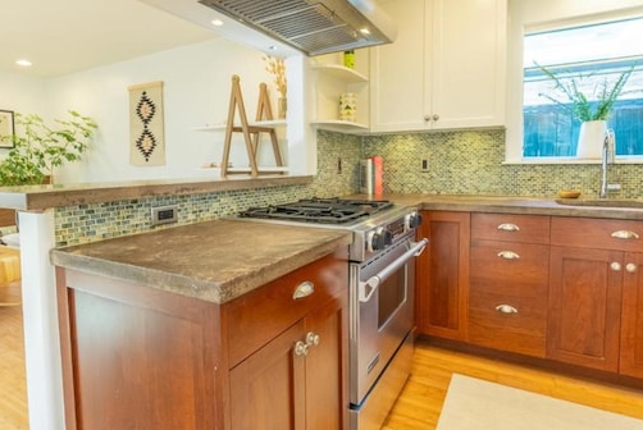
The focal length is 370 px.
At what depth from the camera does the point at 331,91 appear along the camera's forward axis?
2.43 meters

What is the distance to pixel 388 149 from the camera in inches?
114

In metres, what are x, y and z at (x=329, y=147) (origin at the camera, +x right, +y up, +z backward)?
(0.06, 0.47, -2.51)

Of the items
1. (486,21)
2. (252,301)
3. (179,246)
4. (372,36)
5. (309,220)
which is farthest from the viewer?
(486,21)

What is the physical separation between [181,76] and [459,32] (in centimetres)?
274

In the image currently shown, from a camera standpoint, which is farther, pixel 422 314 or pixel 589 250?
pixel 422 314

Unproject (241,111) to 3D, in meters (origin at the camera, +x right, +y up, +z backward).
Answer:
(-0.50, 0.65, -2.27)

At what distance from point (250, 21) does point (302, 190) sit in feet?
3.28

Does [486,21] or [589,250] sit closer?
[589,250]

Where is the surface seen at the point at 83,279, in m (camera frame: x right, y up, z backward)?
(-0.64, -0.17, -1.00)

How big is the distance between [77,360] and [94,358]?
0.29 ft

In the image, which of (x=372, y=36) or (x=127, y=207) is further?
(x=372, y=36)

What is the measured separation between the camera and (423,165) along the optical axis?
2.78 m

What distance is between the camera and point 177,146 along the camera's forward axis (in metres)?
3.82

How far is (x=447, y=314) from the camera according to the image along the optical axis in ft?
7.39

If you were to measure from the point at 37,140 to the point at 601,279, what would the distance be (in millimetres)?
5867

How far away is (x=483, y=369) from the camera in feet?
7.07

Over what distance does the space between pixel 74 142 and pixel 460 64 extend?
15.4 ft

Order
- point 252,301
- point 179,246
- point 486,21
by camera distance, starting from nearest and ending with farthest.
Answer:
point 252,301, point 179,246, point 486,21

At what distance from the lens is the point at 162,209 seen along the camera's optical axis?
52.9 inches

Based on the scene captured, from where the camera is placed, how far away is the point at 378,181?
279cm

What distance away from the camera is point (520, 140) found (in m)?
2.56

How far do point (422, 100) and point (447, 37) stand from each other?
1.38ft
